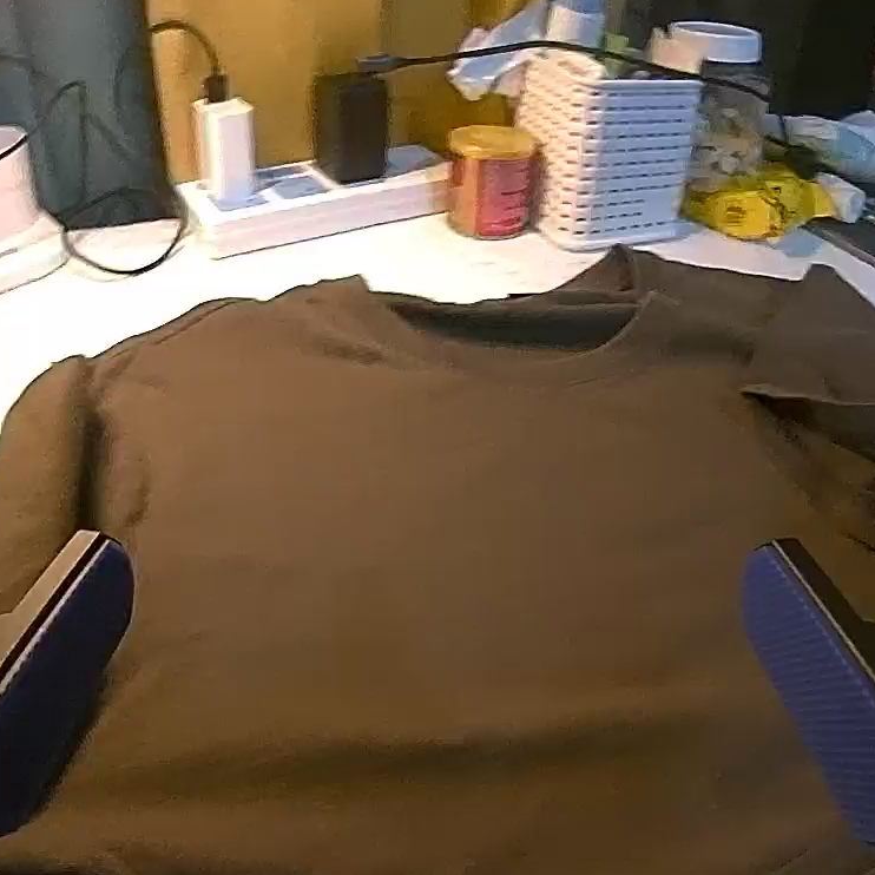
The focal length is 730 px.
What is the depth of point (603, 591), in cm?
23.9
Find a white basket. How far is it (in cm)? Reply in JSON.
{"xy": [617, 158], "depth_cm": 42.9}
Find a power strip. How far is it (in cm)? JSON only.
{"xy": [316, 199], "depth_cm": 44.3}
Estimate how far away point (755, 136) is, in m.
0.466
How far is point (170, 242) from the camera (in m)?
0.435
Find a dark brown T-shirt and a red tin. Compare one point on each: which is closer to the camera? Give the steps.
Dark brown T-shirt: at (445, 596), depth ≈ 23.3 cm
Red tin: at (495, 164), depth ≈ 44.3 cm
Depths: 23.3 < 44.3
Answer: dark brown T-shirt
